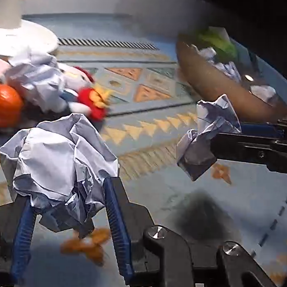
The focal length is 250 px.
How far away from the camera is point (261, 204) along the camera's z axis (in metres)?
0.306

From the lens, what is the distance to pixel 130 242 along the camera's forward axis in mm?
80

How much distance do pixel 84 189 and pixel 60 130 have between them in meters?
0.034

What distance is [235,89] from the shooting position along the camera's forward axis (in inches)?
13.86

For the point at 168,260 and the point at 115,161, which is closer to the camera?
the point at 168,260

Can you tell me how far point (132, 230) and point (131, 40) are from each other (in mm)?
537

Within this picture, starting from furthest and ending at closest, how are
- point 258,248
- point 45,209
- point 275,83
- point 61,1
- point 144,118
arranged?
point 275,83 → point 61,1 → point 144,118 → point 258,248 → point 45,209

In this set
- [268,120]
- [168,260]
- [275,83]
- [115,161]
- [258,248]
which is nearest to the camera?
[168,260]

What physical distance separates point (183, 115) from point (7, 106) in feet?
0.854

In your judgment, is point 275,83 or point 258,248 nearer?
point 258,248

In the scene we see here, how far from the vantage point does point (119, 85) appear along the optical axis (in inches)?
14.52

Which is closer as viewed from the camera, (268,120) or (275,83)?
(268,120)

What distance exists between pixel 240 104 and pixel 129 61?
0.710 feet

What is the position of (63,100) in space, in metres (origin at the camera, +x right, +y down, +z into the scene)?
(-0.078, -0.042, 0.234)

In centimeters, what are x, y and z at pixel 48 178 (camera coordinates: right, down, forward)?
(-3.9, 1.5, 9.9)

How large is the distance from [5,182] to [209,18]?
822 millimetres

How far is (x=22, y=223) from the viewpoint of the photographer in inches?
3.14

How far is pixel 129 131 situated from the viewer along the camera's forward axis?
11.61 inches

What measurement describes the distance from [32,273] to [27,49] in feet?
0.621

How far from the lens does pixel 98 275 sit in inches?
6.35

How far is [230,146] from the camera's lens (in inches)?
6.63

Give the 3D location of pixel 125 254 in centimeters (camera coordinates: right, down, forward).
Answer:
(-0.4, 3.6, 7.8)

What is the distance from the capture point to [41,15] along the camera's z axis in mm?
429
